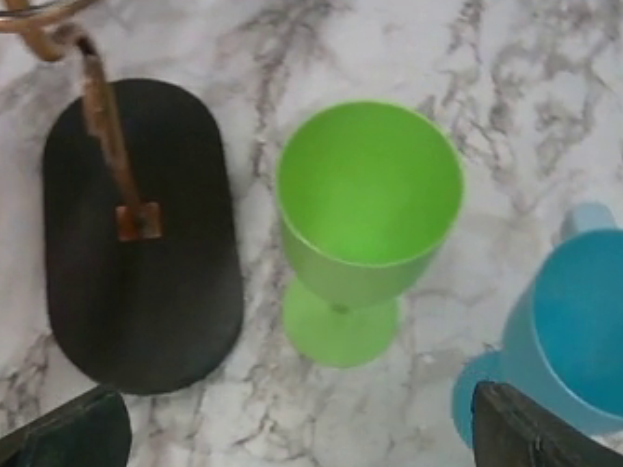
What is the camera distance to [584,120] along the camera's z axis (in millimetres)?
541

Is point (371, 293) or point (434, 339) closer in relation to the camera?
point (371, 293)

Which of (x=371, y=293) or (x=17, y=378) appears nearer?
(x=371, y=293)

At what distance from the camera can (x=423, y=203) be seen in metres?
0.356

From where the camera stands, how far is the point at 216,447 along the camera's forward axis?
42.7 centimetres

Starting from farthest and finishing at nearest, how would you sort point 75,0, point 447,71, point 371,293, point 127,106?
point 447,71 > point 127,106 > point 371,293 > point 75,0

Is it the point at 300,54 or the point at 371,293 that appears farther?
the point at 300,54

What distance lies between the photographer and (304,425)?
434mm

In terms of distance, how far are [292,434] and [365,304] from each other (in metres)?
0.124

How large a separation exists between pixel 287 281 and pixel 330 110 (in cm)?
16.6

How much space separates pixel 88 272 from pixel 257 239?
4.32 inches

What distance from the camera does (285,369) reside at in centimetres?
45.0

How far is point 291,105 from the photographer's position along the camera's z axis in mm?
536

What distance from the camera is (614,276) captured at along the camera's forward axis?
33.0cm

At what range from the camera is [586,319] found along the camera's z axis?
0.354m

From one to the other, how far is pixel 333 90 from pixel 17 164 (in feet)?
0.742

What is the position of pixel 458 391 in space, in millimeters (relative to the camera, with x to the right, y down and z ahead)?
(91, 98, 444)

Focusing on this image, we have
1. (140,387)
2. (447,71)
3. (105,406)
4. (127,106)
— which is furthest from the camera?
(447,71)

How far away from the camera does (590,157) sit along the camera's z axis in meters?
0.527

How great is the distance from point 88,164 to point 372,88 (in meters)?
0.209

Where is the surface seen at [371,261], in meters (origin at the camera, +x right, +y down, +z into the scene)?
(0.034, 0.016, 0.414)

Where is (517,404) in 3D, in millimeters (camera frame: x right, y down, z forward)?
(36, 30, 124)

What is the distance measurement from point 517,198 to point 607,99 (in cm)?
11.5
